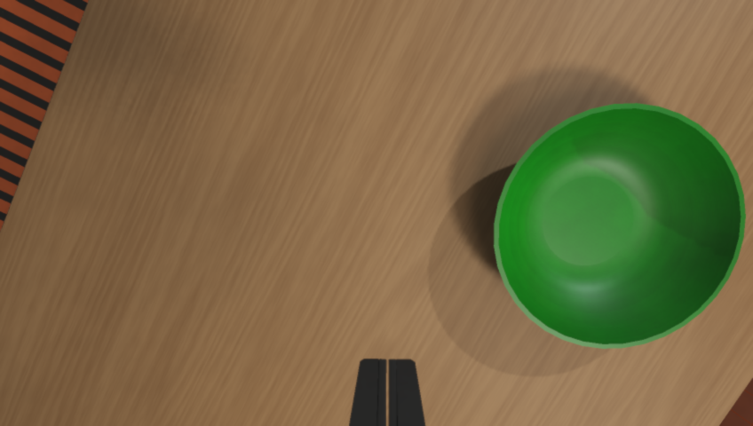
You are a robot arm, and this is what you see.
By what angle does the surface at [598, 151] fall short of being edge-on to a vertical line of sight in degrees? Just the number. 55
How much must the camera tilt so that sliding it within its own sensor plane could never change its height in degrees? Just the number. 8
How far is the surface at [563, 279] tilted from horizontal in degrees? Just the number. 31
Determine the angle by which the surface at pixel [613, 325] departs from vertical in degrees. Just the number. 33
